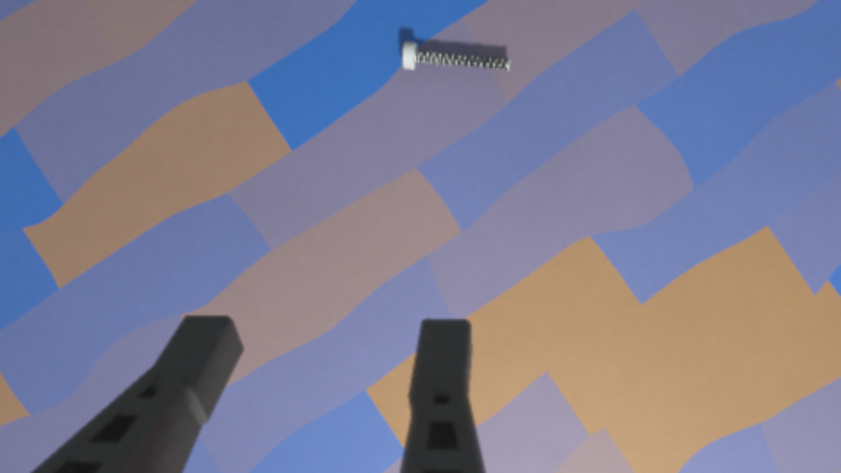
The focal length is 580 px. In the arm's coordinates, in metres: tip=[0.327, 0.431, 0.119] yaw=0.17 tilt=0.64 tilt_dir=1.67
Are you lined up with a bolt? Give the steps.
Bolt: pixel (447, 60)
Going straight down, the gripper lands at: (412, 283)
Offset right in the picture ≈ 0.013 m
Offset up in the picture ≈ 0.083 m
Picture right, in the arm's axes = (cos(yaw), sin(yaw)) = (cos(0.17), sin(0.17)) = (0.986, 0.169)
Picture up, in the arm's axes = (-sin(yaw), cos(yaw)) = (-0.169, 0.986)
Move = offset right × picture right + offset up × picture up = 0.013 × (0.986, 0.169) + 0.083 × (-0.169, 0.986) = (-0.001, 0.084) m
Goal = tip + move = (0.327, 0.431) + (-0.001, 0.084) = (0.326, 0.515) m
Distance to move = √((-0.001)² + 0.084²) = 0.084 m
Lined up (within 0.02 m)? 0.084 ≥ 0.02, so no
